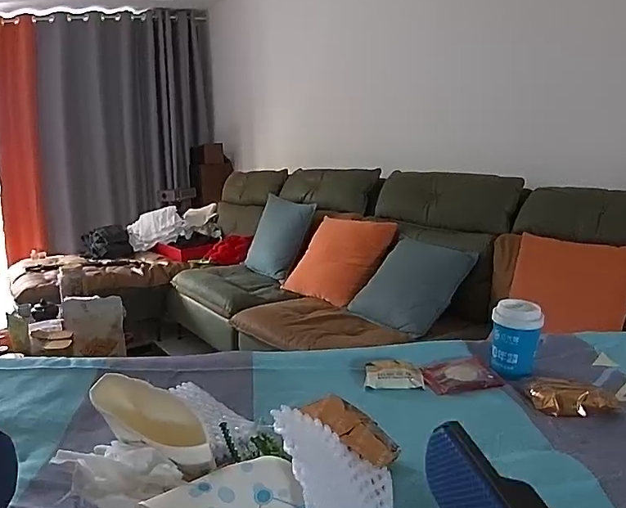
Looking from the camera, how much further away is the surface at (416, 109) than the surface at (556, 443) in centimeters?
~192 centimetres
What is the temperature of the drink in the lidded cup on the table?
The photograph cannot show that.
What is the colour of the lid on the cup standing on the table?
The lid of the cup is white.
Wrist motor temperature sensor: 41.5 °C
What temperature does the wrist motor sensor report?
The wrist motor sensor reports a temperature of 41.5 °C.
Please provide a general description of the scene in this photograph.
The photograph shows a living room with a long sectional sofa set against a pale wall, with several cushions resting on it and curtains hanging to the left. In the foreground, a cloth-covered table holds a disposable cup, small packets and assorted packaging materials. Various items are also piled on the far left end of the sofa.
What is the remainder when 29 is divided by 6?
The remainder when 29 is divided by 6 is 5.
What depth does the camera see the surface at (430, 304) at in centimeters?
~169 centimetres
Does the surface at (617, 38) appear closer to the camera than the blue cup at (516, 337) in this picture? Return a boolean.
false
